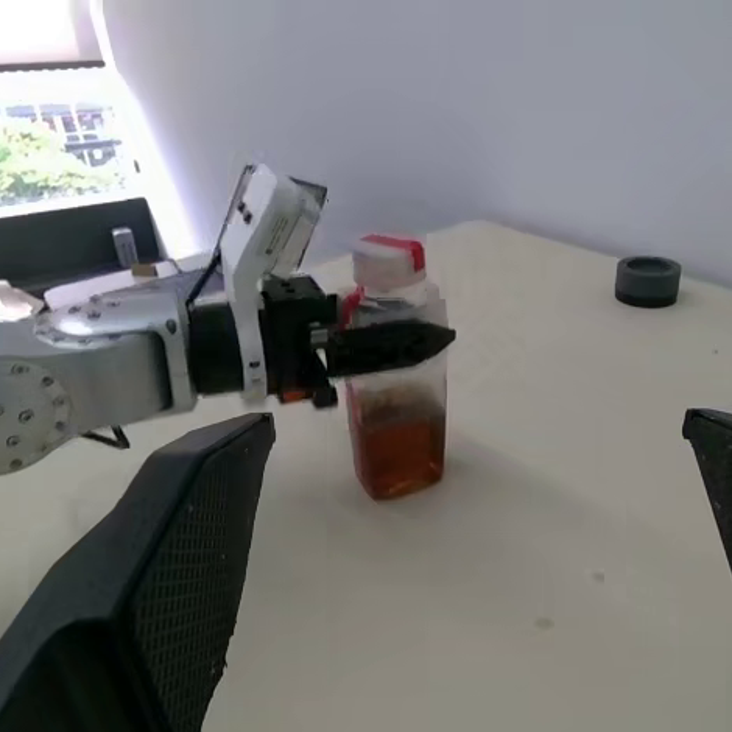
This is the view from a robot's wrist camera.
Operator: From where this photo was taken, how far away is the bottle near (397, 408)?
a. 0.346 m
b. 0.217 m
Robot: a. 0.346 m
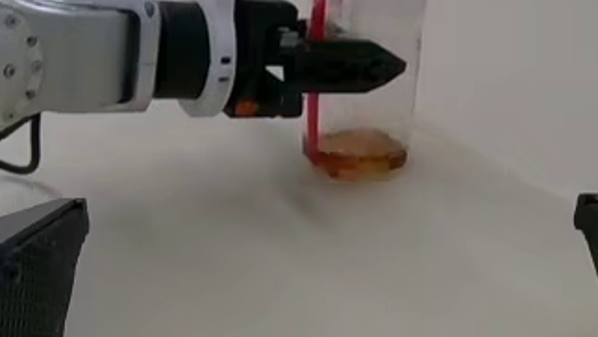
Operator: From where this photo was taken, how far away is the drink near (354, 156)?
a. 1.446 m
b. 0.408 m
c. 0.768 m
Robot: b. 0.408 m
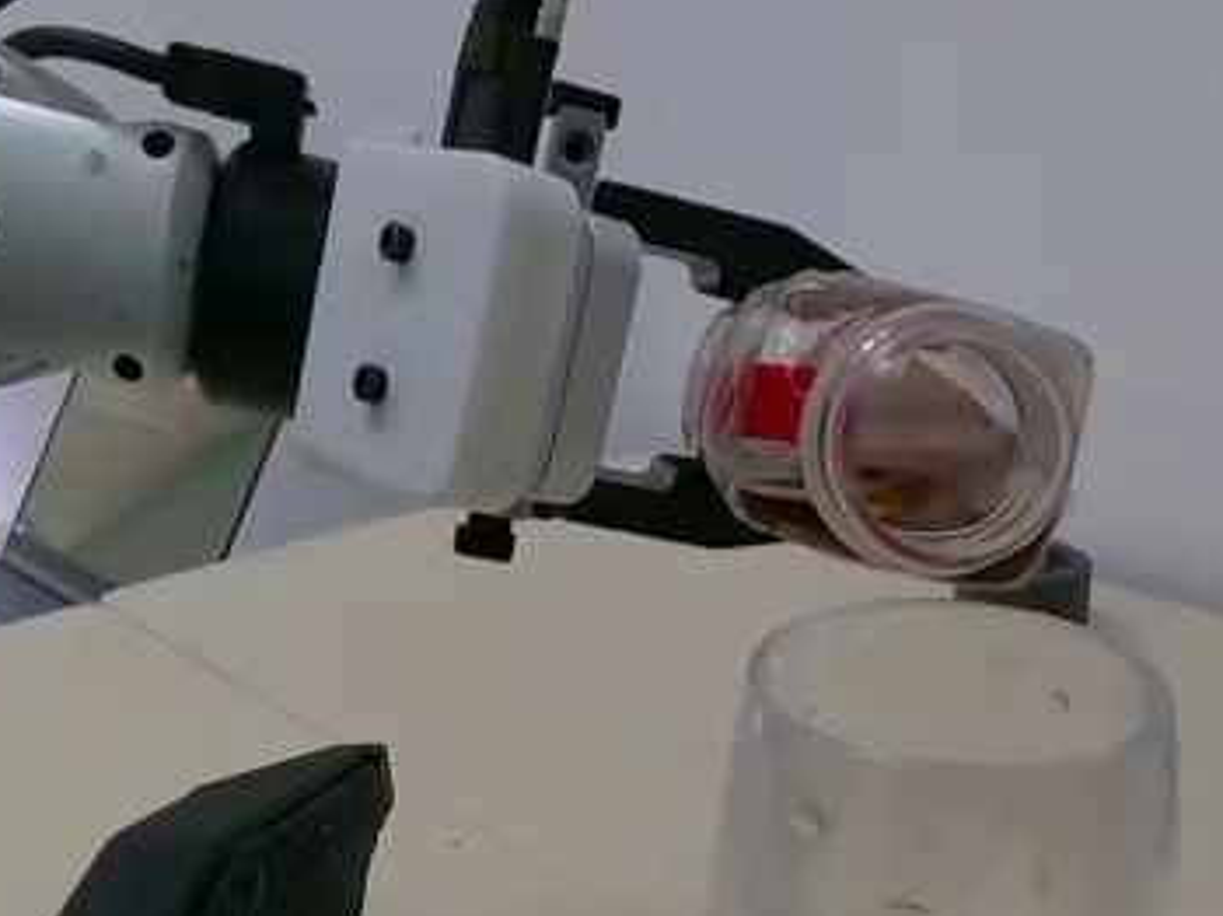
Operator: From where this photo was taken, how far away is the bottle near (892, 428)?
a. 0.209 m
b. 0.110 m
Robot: a. 0.209 m
